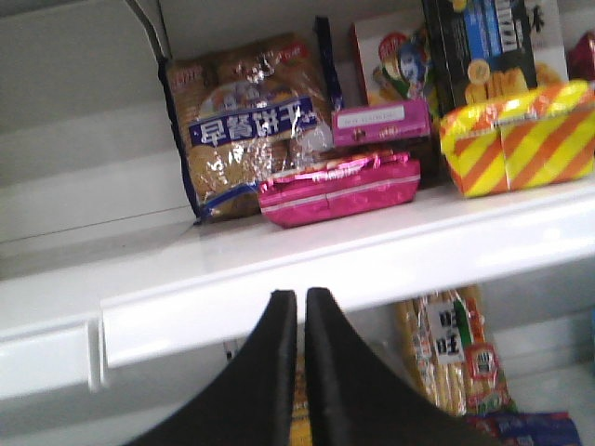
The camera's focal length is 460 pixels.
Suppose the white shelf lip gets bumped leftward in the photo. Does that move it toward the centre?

Yes

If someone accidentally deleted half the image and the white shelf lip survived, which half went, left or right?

Left

